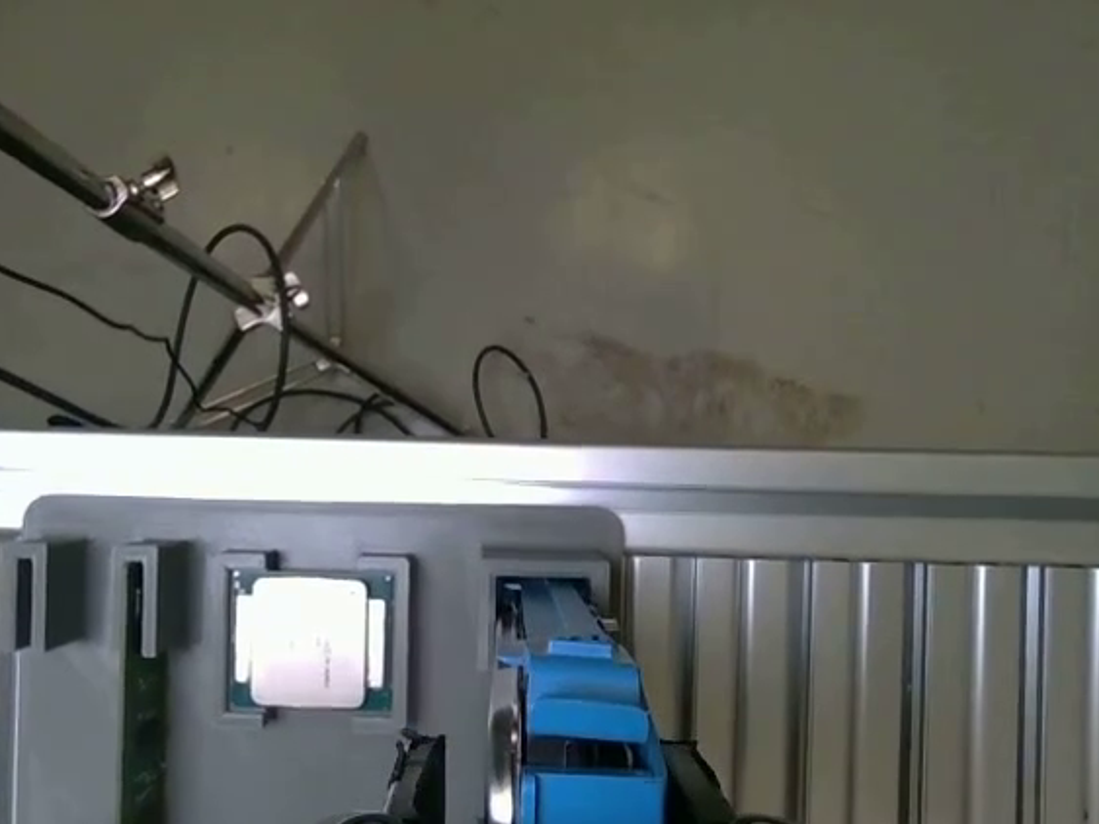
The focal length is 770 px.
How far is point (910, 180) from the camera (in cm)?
110.9
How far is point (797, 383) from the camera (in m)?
1.10
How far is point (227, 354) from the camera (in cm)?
79.8
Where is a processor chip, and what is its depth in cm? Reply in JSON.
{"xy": [307, 641], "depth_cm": 24.8}
